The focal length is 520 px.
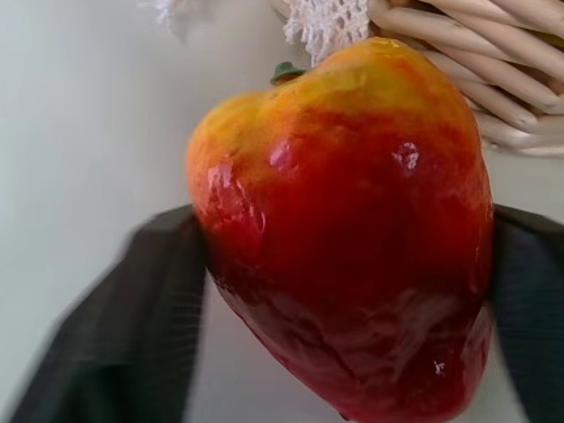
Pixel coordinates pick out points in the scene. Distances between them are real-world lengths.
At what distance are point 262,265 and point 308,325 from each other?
0.041 feet

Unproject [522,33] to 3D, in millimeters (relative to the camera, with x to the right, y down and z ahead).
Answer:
(44, -32, 91)

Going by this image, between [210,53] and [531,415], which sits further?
[210,53]

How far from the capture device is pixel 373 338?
0.273 ft

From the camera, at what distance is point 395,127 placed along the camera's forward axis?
7.5cm

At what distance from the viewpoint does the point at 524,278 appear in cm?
8.0

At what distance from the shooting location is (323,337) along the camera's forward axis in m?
0.084

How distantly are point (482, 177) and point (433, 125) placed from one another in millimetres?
14

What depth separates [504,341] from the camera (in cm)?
8.6

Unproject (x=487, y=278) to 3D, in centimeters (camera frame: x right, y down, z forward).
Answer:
(3.5, 1.1, 8.8)

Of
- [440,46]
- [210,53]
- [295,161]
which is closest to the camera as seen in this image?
[295,161]

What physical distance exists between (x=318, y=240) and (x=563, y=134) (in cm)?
7.1

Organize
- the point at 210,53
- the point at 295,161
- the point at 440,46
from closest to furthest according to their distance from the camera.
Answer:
1. the point at 295,161
2. the point at 440,46
3. the point at 210,53

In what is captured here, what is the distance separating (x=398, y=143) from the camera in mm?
75

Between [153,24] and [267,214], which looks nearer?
[267,214]

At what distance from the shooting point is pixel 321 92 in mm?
77

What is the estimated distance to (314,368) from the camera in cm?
8.9

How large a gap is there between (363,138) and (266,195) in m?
0.017

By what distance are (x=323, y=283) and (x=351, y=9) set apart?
54mm

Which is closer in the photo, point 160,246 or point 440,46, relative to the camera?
point 160,246

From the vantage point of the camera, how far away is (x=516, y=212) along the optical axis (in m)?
0.093

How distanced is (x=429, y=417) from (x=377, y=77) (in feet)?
0.193

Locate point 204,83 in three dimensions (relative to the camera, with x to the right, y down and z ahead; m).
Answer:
(-0.020, -0.033, 0.132)
